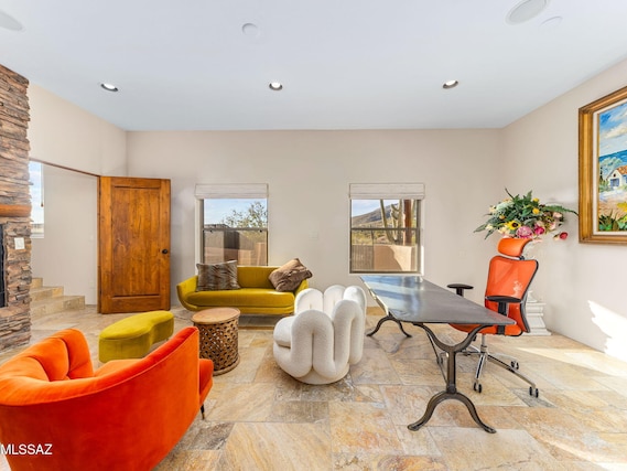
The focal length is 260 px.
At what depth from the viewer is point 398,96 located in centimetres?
312

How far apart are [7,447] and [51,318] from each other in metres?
3.60

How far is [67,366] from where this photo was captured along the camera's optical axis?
1318 millimetres

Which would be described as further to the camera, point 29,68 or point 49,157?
point 49,157

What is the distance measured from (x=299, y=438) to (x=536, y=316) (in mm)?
3302

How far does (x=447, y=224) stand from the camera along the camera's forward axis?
4179mm

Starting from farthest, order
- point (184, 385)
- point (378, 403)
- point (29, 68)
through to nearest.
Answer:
point (29, 68), point (378, 403), point (184, 385)

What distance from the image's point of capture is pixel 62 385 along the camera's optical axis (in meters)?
0.93

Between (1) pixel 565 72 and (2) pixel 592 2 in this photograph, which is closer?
(2) pixel 592 2

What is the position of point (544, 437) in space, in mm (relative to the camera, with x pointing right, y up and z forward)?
(1401, -1225, 1589)

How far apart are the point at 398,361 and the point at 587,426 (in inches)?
48.6

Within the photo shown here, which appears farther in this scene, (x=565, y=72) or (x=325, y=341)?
(x=565, y=72)

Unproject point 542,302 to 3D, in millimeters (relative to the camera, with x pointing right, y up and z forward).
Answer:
(2889, -851, 3308)

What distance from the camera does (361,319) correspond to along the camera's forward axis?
82.7 inches

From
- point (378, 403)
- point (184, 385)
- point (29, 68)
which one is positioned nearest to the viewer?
point (184, 385)

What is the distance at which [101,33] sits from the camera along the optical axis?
2.07m

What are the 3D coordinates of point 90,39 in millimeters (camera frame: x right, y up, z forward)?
(-1877, 1650, 2129)

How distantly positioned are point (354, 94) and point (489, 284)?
2531 mm

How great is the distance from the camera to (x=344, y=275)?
421 cm

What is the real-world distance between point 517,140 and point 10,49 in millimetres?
5901

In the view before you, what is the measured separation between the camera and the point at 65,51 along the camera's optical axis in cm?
228

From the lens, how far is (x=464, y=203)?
416cm

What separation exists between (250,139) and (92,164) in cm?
228
